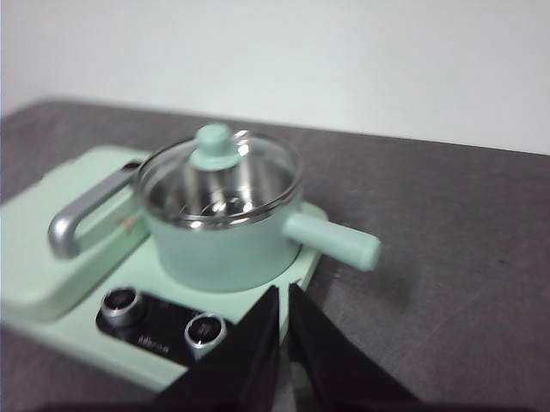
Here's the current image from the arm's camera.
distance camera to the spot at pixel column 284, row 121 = 80 cm
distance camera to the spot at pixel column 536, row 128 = 64 cm
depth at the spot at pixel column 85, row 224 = 38 cm
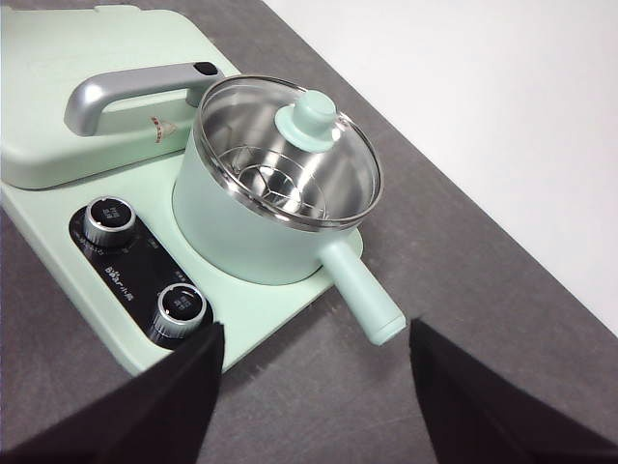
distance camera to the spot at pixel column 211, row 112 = 34 cm
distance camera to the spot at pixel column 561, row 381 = 54 cm
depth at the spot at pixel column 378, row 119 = 74 cm
